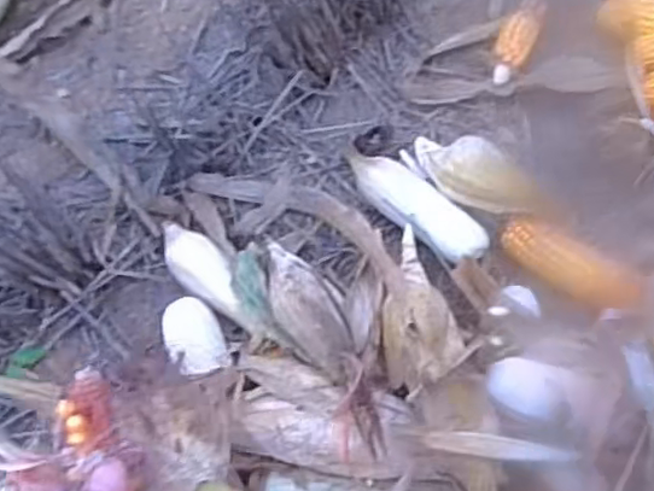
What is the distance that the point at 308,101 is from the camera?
3.082 feet

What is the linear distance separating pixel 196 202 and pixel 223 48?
18.4cm

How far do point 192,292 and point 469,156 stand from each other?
0.33 meters

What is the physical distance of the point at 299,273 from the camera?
0.78 meters

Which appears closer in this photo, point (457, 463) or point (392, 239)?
point (457, 463)

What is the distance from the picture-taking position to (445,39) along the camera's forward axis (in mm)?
965

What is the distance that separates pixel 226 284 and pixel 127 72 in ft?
0.96

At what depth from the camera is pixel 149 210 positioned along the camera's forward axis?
86.1 cm

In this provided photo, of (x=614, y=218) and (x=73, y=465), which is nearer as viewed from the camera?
(x=73, y=465)

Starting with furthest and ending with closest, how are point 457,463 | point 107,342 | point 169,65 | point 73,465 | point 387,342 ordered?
point 169,65
point 107,342
point 387,342
point 457,463
point 73,465

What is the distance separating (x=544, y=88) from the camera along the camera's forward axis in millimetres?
870

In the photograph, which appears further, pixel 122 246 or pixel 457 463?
pixel 122 246

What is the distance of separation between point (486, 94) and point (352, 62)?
173mm

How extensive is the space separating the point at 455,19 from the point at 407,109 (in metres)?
0.15

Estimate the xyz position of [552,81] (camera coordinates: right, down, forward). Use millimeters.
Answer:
(268, -194, 876)

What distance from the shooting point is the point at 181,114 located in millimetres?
885

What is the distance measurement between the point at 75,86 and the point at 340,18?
31.6 cm

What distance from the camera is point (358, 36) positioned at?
964 millimetres

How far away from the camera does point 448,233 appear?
0.82m

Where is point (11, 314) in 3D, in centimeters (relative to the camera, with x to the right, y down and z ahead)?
(-32.3, 7.4, 80.7)

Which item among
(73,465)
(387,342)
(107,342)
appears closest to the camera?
(73,465)

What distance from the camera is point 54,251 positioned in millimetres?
777

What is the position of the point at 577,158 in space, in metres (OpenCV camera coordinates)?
(0.299, -0.104, 0.868)
